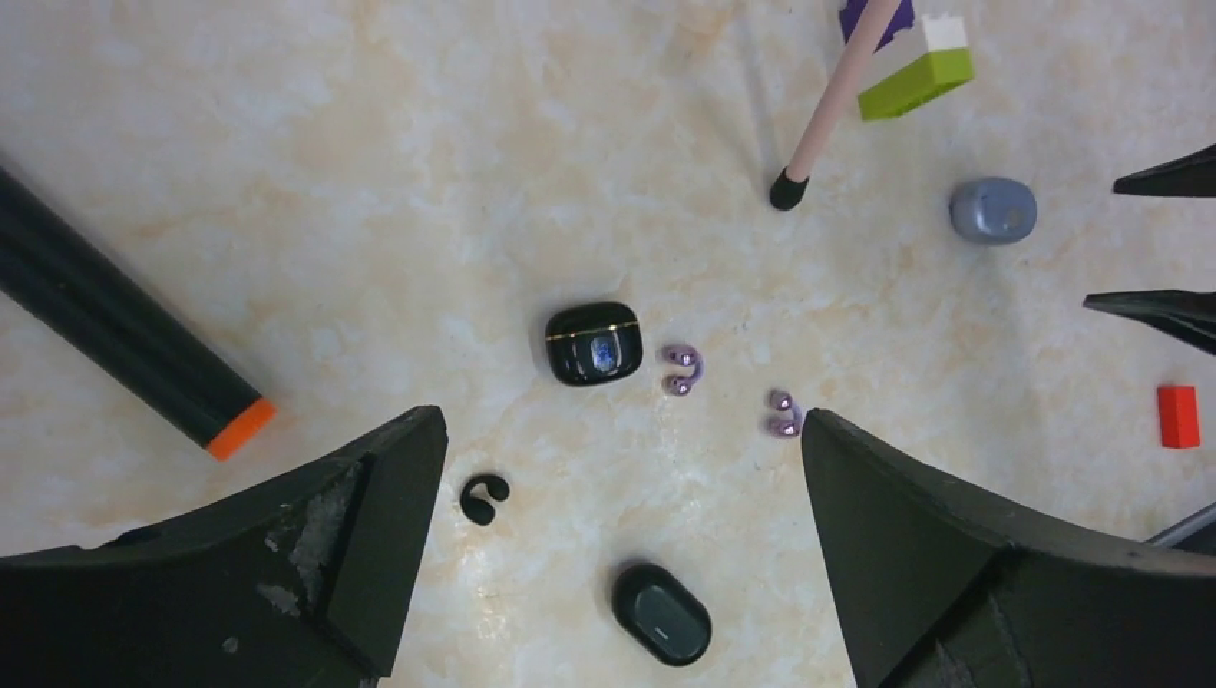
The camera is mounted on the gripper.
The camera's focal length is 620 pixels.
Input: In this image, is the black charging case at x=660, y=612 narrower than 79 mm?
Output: Yes.
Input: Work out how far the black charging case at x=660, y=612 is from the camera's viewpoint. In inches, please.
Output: 13.4 in.
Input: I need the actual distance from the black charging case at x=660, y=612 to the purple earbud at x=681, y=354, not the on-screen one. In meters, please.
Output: 0.145 m.
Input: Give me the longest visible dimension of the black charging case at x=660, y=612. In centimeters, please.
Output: 6.6 cm.
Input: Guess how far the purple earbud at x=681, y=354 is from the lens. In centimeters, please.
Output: 36.6 cm.
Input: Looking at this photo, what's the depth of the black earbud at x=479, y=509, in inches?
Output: 12.8 in.
